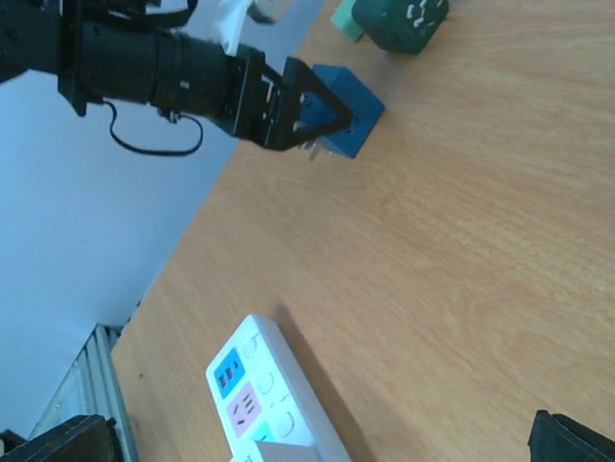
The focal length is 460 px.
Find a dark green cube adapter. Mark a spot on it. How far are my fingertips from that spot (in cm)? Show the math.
Where the fingertips would meet: pixel (318, 439), depth ≈ 9.5 cm
Dark green cube adapter: pixel (401, 26), depth ≈ 39.8 cm
Ahead = object depth - fingertip depth = 39.8 - 9.5 = 30.3 cm
Right of the fingertips ≈ 7.4 cm
Down from the fingertips ≈ -25.3 cm
Straight-line distance = √(ahead² + right² + down²) = √(30.3² + 7.4² + (-25.3)²) = 40.2 cm
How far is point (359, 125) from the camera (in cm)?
42.1
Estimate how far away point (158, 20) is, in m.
0.316
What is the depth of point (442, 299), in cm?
31.3
